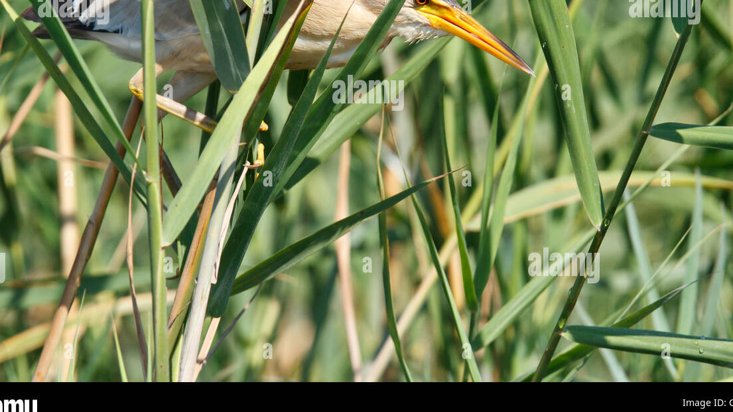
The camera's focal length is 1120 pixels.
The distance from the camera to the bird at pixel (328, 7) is 59 cm.
